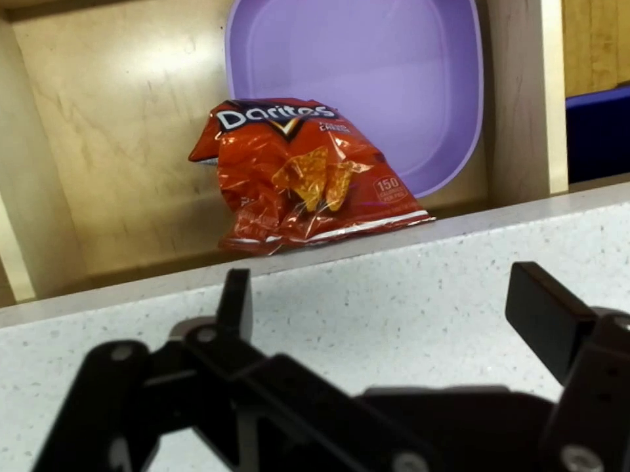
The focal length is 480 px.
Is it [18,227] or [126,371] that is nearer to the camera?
[126,371]

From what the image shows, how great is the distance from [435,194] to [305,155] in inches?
5.92

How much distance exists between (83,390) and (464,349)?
0.23 metres

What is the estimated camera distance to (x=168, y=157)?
14.89 inches

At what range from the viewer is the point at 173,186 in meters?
0.38

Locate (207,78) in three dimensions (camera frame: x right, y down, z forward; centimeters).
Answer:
(-8.3, -12.1, 36.7)

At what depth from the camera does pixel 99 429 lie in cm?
8.5

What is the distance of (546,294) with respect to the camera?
14.1 centimetres

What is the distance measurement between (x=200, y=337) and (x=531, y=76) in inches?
11.79

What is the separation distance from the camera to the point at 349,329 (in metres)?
0.27

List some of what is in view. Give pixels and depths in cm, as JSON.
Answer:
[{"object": "purple tray", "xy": [365, 59], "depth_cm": 36.9}]

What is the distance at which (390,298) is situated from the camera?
0.872 feet

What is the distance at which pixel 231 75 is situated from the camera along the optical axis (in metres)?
0.34

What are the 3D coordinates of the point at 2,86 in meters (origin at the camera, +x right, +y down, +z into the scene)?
(-0.210, -0.101, 0.313)

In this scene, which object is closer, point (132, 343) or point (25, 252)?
point (132, 343)

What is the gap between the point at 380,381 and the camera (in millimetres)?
280

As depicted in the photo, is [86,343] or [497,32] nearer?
[86,343]

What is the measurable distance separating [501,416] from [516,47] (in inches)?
12.19
